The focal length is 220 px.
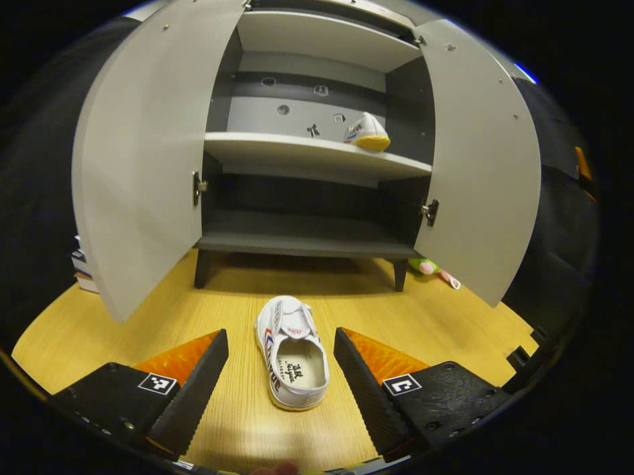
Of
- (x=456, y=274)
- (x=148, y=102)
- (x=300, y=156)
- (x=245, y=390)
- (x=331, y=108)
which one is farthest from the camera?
(x=331, y=108)

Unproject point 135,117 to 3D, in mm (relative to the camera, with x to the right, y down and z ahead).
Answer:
(-151, -122, 104)

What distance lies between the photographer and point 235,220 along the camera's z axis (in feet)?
1.527

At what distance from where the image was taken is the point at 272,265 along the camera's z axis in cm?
52.0

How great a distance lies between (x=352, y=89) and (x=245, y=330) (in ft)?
2.450

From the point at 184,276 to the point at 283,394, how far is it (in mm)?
371

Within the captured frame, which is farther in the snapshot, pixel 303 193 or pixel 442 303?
pixel 303 193

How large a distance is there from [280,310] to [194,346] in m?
0.180

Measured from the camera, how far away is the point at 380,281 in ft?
1.656

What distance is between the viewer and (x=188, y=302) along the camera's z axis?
0.333m

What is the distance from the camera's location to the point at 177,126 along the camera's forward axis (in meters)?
0.192

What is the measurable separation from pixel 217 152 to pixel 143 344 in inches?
16.67

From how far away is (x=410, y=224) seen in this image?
0.454 m

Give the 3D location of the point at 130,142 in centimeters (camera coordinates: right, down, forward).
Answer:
(-15.7, -9.7, 11.4)

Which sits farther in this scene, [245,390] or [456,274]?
[456,274]

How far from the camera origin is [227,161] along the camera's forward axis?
0.464 metres

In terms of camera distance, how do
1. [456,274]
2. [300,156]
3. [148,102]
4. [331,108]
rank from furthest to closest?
[331,108] → [300,156] → [456,274] → [148,102]

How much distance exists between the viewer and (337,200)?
2.026 feet

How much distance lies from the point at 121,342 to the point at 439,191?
63.6 cm

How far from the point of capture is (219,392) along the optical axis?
178 mm

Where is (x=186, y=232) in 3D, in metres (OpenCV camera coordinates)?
(-0.198, -0.010, 0.285)

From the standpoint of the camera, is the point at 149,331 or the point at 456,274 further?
the point at 456,274

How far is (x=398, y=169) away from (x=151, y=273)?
469mm
